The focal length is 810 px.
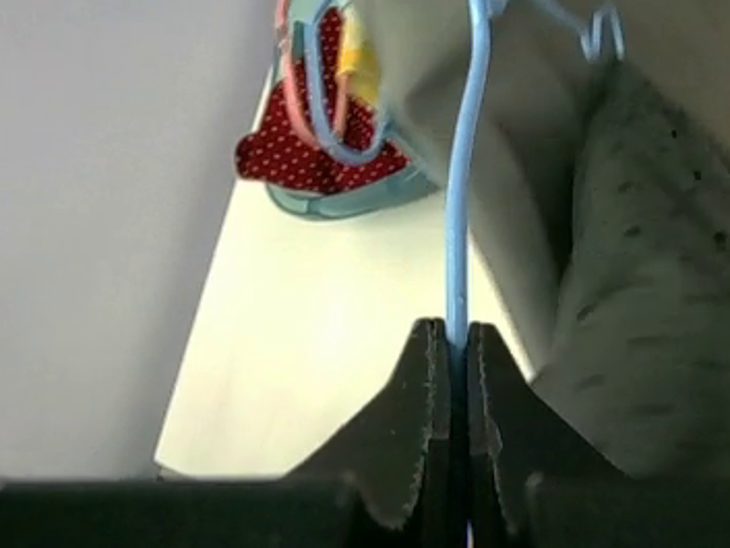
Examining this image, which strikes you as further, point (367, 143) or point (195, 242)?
point (195, 242)

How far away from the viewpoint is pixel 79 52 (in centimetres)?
90.6

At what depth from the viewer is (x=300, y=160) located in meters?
0.797

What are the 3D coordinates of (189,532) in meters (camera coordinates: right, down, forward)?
(-0.007, 0.010, 0.034)

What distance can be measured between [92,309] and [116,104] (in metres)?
0.233

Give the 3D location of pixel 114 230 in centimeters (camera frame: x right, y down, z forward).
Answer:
(-28.2, -5.1, 96.5)

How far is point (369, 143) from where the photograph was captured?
76.6cm

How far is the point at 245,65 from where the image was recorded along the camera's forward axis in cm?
105.2

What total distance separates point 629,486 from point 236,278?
0.941 metres

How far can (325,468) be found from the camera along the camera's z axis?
0.274 feet

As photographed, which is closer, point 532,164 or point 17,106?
point 532,164

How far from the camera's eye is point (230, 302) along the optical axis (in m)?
0.955

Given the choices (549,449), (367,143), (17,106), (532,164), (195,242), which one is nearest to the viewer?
(549,449)

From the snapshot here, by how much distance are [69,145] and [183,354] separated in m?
0.291

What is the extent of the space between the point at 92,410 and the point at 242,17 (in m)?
0.509

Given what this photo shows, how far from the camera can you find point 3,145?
0.869 meters

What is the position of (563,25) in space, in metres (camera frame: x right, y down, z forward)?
(0.068, -0.086, 0.269)

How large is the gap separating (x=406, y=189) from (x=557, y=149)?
43.2 cm

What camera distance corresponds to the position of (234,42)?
3.395 ft

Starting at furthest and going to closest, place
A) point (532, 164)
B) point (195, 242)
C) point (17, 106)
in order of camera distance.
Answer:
point (195, 242), point (17, 106), point (532, 164)

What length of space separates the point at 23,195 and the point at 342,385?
394 mm

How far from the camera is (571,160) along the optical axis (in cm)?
28.4

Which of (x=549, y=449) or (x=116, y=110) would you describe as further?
(x=116, y=110)
